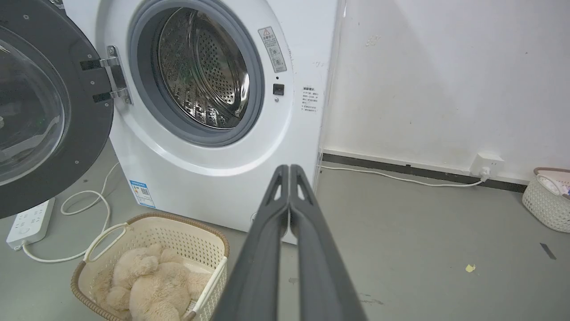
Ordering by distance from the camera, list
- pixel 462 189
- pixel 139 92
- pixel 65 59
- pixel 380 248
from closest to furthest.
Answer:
pixel 65 59, pixel 139 92, pixel 380 248, pixel 462 189

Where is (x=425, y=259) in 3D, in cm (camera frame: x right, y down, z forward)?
(43.1, 31.2, 66.1)

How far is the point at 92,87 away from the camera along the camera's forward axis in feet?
1.58

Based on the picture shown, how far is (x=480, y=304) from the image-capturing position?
1.789ft

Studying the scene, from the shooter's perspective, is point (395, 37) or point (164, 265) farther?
point (395, 37)

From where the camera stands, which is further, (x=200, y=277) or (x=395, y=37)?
(x=395, y=37)

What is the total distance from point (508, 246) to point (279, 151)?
0.84 metres

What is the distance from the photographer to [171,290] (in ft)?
1.53

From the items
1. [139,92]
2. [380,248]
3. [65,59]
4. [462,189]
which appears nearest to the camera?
[65,59]

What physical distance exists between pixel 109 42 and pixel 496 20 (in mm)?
1126

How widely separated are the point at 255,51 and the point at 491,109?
3.042 ft

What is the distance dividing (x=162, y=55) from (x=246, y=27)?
0.31m

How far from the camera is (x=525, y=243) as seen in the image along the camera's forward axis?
70.1cm

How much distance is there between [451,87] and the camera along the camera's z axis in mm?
809

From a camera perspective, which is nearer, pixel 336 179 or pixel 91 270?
pixel 91 270

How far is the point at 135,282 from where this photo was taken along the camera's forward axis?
1.566 feet

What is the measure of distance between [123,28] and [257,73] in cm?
32.6

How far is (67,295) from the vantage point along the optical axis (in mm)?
529

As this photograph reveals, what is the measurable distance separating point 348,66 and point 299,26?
22.53 inches

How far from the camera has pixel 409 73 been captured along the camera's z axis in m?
0.82

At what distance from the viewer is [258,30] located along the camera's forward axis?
1.312 ft

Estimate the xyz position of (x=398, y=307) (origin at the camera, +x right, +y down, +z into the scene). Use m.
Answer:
(0.290, 0.381, 0.544)

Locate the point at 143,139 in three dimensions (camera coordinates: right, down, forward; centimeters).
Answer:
(-39.2, -5.1, 60.0)
